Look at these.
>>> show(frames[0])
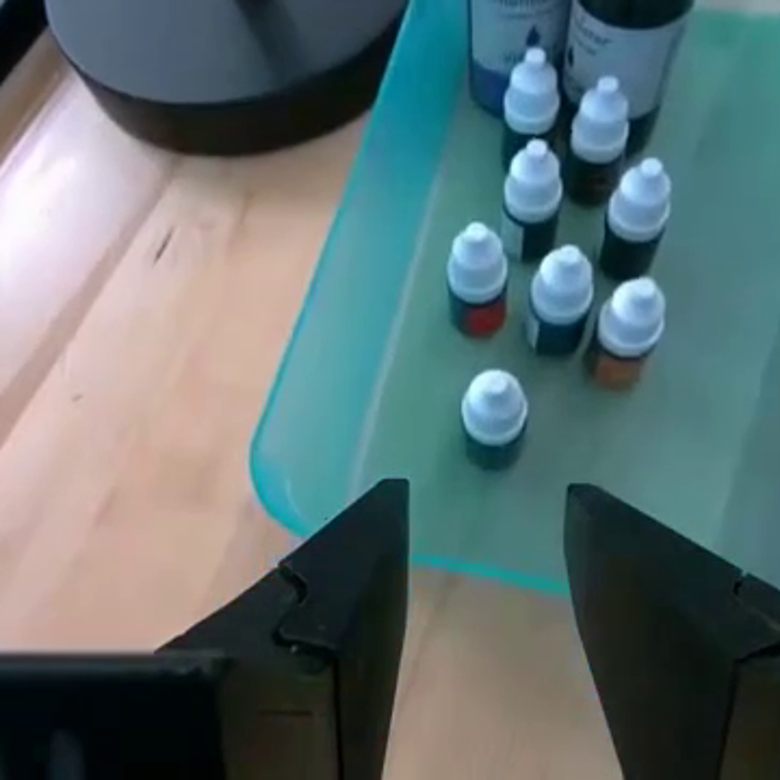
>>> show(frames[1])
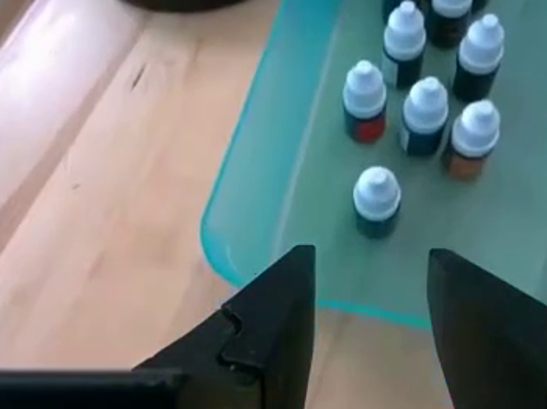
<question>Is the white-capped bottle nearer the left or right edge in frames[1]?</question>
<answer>right</answer>
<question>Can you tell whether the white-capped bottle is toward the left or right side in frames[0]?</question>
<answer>right</answer>
